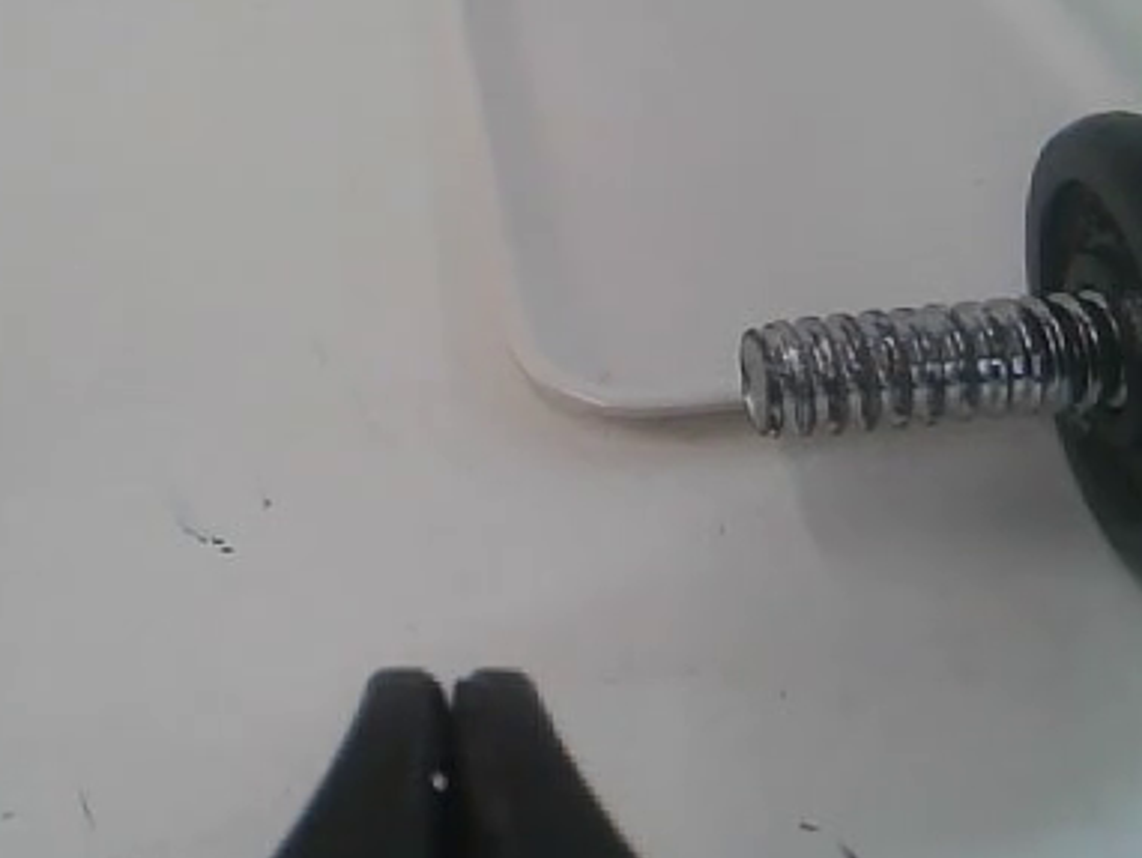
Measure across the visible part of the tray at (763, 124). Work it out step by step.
Real size ≈ 17.8 cm
Edges: (498, 188), (1082, 112)
Apparent size = √((1082 − 498)² + (188 − 112)²) = 589 px
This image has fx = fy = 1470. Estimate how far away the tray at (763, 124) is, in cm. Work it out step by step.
Depth = focal length × real size ÷ apparent size = 1470 × 17.8 ÷ 589 = 44.4 cm
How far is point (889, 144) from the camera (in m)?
0.43
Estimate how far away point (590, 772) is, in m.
0.28
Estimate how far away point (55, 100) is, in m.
0.47
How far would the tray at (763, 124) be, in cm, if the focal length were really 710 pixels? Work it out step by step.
Depth = focal length × real size ÷ apparent size = 710 × 17.8 ÷ 589 = 21.5 cm
